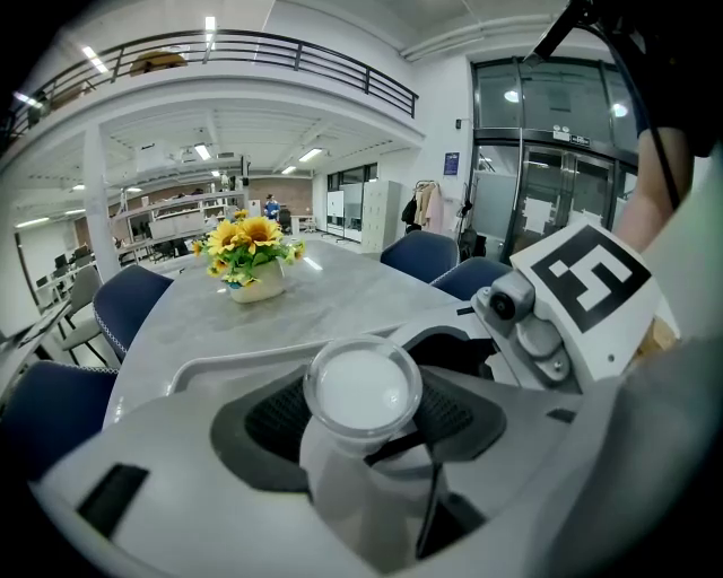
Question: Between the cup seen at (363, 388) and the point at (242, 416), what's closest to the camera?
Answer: the point at (242, 416)

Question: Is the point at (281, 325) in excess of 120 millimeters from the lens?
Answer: yes

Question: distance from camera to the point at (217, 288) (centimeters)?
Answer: 37.3 centimeters

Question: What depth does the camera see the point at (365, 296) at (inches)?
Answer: 14.9 inches

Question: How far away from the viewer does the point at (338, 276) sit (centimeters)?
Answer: 48.1 centimeters

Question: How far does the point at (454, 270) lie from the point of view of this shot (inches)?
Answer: 18.7 inches

